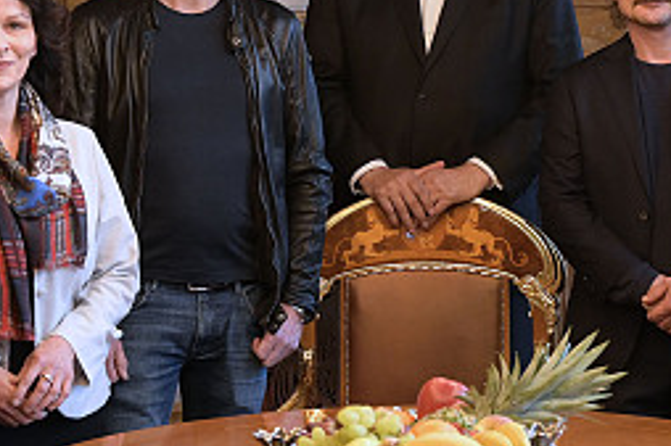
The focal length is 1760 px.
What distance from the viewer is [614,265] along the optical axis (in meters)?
3.61

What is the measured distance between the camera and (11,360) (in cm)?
321

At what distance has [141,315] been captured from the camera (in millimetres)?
3681

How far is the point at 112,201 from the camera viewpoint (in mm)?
3398

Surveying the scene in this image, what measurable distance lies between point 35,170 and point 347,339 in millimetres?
691

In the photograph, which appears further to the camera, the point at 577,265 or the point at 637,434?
the point at 577,265

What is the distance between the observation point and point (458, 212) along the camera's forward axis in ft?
11.4

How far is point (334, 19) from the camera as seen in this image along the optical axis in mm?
4267

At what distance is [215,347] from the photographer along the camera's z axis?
3.73 meters

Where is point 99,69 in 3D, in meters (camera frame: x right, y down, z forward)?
(-0.50, -0.32, 3.74)

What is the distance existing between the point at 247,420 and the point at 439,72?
1351mm

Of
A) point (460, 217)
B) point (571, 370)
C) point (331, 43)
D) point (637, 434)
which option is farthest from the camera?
point (331, 43)

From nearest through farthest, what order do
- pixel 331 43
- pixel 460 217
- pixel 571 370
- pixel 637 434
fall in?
pixel 571 370 < pixel 637 434 < pixel 460 217 < pixel 331 43

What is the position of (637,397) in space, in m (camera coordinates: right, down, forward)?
(0.63, 0.36, 3.65)

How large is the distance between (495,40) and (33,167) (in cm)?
132

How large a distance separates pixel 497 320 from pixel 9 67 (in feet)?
3.43

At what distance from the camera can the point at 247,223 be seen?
12.3 feet

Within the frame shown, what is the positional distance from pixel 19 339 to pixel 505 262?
94 cm

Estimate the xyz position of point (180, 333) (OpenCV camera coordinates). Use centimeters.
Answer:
(-32, 23, 370)

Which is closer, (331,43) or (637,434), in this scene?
(637,434)

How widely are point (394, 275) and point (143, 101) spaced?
67 cm

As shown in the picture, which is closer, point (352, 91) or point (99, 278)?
point (99, 278)

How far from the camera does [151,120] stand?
3.72 meters
